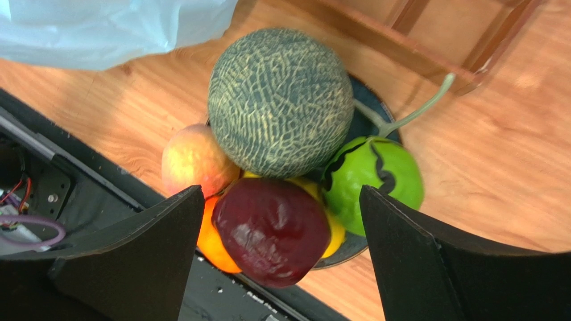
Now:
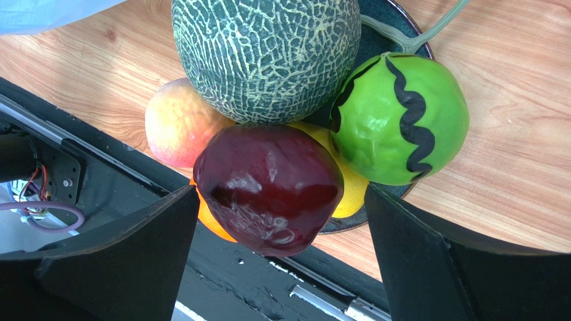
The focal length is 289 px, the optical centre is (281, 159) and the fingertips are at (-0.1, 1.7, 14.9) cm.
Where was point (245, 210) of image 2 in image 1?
[257, 248]
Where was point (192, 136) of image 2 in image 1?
[206, 177]
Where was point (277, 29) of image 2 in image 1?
[299, 115]
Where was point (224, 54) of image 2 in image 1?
[256, 126]
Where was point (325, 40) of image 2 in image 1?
[330, 126]
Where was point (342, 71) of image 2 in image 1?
[337, 145]
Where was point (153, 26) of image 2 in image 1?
[170, 69]
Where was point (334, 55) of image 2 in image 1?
[334, 135]
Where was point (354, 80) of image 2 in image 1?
[346, 154]
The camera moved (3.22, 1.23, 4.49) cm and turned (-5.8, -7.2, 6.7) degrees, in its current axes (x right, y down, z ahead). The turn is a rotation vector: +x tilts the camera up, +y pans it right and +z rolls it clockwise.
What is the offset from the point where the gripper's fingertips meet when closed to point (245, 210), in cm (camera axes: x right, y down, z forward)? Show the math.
Match in image 1: (257, 248)
Lens distortion: small
With the camera's turn undone = (257, 248) rotated by (5.8, 7.2, -6.7) degrees = (302, 217)
Shift in x = 302 − 245 = 57 px
Pixels from centre = 302 − 281 = 21 px
Depth = (focal length × move right − pixels from centre × move ahead) / shift = (289 × 3.22 − 21 × 4.49) / 57 = (930.58 − 94.29) / 57 = 836.29 / 57 = 14.7 cm
Right of the camera = (x − centre x) × depth / focal length = (245 − 281) × 14.7 / 289 = -1.8 cm
Down from the camera = (y − centre y) × depth / focal length = (210 − 159) × 14.7 / 289 = 2.6 cm
Offset = (right, down, depth) − fingertips = (-1.8, 2.6, 14.7) − (-0.1, 1.7, 14.9) = (-1.7, 0.9, -0.2) cm
Between the fingers? yes
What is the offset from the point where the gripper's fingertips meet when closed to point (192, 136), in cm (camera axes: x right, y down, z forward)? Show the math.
Match in image 1: (206, 177)
Lens distortion: small
With the camera's turn undone = (206, 177) rotated by (5.8, 7.2, -6.7) degrees = (245, 154)
Shift in x = 245 − 192 = 53 px
Pixels from centre = 245 − 281 = -36 px
Depth = (focal length × move right − pixels from centre × move ahead) / shift = (289 × 3.22 − (-36) × 4.49) / 53 = (930.58 − (-161.64)) / 53 = 1092.22 / 53 = 20.6 cm
Right of the camera = (x − centre x) × depth / focal length = (192 − 281) × 20.6 / 289 = -6.3 cm
Down from the camera = (y − centre y) × depth / focal length = (136 − 159) × 20.6 / 289 = -1.6 cm
Offset = (right, down, depth) − fingertips = (-6.3, -1.6, 20.6) − (-0.1, 1.7, 14.9) = (-6.2, -3.3, 5.7) cm
Between the fingers? no
